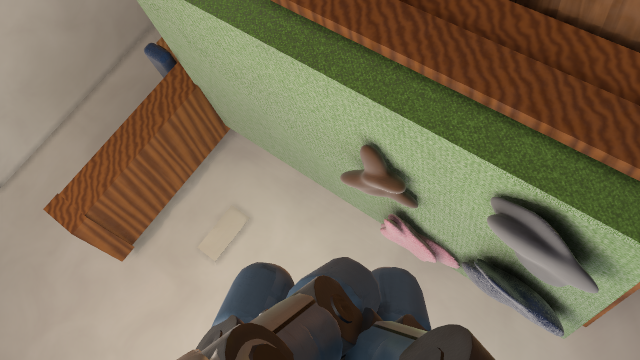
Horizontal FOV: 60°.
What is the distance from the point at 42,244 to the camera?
328.7 centimetres

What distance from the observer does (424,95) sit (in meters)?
1.594

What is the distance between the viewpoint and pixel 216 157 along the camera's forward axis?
3.304 m

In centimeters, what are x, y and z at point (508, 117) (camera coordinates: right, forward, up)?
(51.1, 151.6, 17.0)

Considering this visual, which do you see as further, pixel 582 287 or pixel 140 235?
pixel 140 235

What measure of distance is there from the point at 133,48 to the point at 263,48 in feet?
7.494

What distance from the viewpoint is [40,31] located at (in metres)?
3.202

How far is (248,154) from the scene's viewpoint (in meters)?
3.270

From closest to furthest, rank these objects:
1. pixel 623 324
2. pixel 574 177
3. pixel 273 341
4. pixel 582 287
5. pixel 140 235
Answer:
pixel 273 341, pixel 574 177, pixel 582 287, pixel 623 324, pixel 140 235

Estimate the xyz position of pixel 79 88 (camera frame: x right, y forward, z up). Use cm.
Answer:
(-155.7, 361.8, 59.2)

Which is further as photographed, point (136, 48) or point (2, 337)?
point (136, 48)

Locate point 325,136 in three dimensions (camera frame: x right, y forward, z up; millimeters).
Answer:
(21, 2175, 169)

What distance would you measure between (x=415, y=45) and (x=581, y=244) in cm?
71.6

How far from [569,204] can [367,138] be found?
716mm

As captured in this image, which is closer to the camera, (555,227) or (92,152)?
(555,227)

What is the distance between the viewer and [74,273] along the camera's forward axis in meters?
3.167

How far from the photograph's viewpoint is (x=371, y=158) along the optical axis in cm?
189.3

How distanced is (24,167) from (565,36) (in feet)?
10.695

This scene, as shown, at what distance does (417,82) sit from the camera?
1.616 metres

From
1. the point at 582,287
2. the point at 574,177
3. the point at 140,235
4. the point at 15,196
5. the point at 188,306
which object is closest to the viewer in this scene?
the point at 574,177

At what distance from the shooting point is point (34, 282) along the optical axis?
319.3cm

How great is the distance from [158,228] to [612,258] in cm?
240.5

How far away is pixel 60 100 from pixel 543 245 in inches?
122.77
